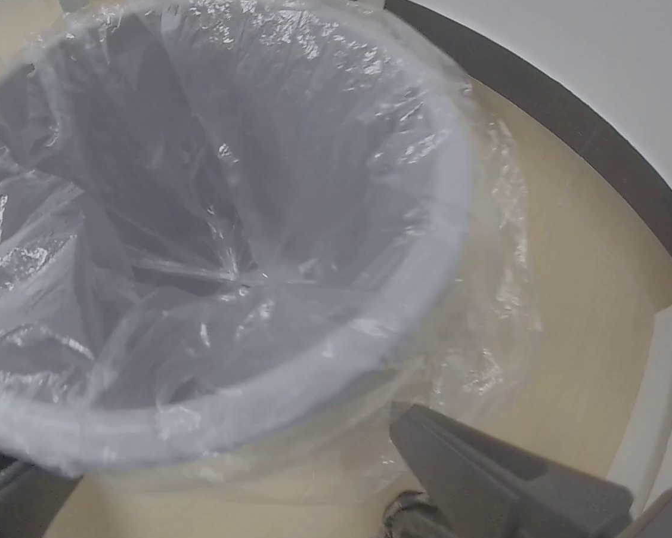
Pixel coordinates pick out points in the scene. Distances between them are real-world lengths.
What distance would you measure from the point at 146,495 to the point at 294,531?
133 millimetres

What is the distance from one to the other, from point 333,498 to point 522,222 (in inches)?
16.29

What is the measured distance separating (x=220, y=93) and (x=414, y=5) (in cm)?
68.3

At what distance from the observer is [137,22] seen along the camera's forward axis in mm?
122

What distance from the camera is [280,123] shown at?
0.17 metres

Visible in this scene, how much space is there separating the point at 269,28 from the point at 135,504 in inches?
14.54

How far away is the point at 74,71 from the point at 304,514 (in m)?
0.37

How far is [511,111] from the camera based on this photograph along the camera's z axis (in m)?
0.58

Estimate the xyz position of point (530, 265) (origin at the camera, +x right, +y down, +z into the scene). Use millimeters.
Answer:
(259, -2, 397)

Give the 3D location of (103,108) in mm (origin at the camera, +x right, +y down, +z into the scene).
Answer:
(-133, -98, 135)

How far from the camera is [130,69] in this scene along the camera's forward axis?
0.441ft

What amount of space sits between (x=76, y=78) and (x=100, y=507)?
345mm

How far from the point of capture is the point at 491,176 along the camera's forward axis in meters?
0.46

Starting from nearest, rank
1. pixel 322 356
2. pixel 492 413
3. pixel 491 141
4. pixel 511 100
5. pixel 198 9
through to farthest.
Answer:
pixel 322 356
pixel 198 9
pixel 492 413
pixel 491 141
pixel 511 100

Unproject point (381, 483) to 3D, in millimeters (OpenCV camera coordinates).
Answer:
(50, 190, 254)

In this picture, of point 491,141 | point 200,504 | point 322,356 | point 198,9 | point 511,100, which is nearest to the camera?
point 322,356

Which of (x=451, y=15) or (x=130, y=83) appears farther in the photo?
(x=451, y=15)

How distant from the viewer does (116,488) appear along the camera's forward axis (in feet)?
0.64

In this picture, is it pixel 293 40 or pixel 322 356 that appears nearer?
pixel 322 356

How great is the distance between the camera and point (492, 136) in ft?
1.69

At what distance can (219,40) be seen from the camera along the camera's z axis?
0.14 meters

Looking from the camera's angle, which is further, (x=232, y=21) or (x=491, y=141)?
(x=491, y=141)

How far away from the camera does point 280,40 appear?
13.8cm
